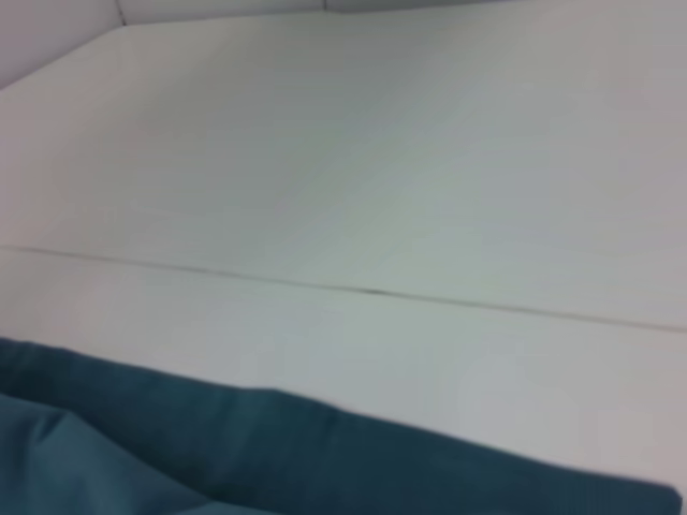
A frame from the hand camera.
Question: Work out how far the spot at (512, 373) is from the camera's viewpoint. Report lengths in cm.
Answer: 32.2

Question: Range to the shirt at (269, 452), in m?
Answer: 0.305

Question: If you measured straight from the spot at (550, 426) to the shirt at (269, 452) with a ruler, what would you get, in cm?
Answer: 12.8

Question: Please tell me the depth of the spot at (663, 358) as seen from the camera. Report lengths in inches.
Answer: 12.4

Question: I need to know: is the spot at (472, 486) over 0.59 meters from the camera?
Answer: No.

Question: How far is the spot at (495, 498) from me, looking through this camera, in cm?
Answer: 26.4

